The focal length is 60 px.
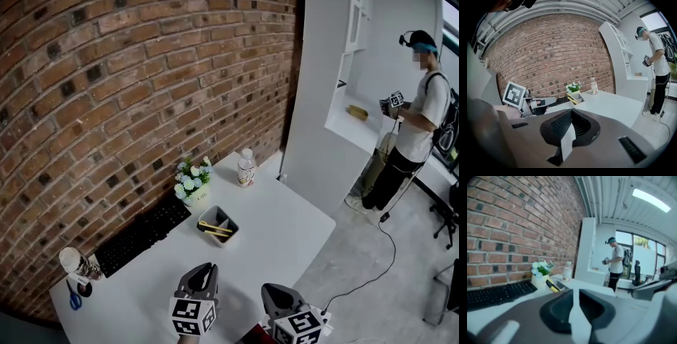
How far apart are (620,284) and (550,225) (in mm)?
2767

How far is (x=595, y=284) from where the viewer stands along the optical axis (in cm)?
50.4

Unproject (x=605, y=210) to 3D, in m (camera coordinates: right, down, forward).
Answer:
(1.209, -1.861, 1.621)

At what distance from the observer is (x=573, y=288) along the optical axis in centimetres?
40.9

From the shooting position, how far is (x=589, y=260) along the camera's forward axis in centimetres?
111.0

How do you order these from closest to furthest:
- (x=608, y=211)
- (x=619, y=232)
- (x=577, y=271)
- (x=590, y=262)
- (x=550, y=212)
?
(x=550, y=212)
(x=577, y=271)
(x=590, y=262)
(x=608, y=211)
(x=619, y=232)

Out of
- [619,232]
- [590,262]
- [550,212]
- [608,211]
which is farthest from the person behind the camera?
[619,232]

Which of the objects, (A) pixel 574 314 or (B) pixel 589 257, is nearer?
(A) pixel 574 314

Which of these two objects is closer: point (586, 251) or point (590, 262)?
point (586, 251)

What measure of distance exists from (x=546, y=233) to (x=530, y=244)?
18.8 cm

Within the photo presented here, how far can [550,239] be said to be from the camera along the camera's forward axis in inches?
21.30

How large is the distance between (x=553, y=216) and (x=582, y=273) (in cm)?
102.9

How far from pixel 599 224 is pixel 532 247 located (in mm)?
2677

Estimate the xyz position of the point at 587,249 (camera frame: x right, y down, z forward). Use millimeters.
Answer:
(294, -202, 1105)

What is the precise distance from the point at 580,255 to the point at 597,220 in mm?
1827

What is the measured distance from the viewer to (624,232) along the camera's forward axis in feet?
6.313

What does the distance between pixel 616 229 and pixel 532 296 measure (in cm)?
310.2

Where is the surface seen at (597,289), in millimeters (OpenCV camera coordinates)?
(209, 243, 425)

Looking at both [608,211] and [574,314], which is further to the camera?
[608,211]

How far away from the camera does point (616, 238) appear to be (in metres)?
2.072

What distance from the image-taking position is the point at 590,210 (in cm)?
139.8

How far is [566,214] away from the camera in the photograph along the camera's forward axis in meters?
0.686

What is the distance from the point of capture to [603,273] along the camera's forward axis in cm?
102.1
